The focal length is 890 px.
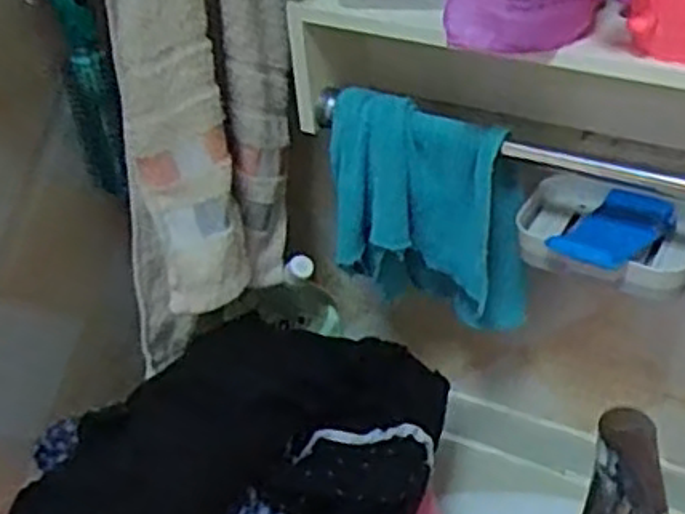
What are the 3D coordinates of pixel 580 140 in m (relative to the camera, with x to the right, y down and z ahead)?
(0.183, -0.090, 0.671)

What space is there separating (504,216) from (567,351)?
20.5 cm

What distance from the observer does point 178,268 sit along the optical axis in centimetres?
62.5

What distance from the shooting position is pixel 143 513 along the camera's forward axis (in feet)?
2.076

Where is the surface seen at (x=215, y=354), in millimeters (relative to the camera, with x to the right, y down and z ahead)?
(-94, 73, 680)

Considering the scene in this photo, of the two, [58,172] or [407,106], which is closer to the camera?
[407,106]

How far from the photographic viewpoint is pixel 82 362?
2.542 feet

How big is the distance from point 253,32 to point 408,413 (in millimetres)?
320

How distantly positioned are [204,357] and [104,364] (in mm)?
149

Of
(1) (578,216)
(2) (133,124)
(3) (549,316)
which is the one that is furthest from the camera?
(3) (549,316)

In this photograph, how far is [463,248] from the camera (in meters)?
0.651

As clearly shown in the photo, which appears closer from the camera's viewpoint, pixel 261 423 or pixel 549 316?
pixel 261 423

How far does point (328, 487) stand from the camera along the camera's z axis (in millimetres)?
646

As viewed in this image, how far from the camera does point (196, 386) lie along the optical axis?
66.9 centimetres

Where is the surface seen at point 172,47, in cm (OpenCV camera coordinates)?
(-10.3, -12.9, 56.4)

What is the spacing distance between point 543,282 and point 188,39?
358 millimetres

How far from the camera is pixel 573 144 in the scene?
0.676 meters

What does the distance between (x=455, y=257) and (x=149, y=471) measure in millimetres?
268

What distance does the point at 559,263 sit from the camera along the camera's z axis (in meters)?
0.617

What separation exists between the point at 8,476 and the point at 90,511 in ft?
0.518

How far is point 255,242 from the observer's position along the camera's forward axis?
2.294 feet

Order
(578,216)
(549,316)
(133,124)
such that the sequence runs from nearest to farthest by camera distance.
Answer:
(133,124) → (578,216) → (549,316)
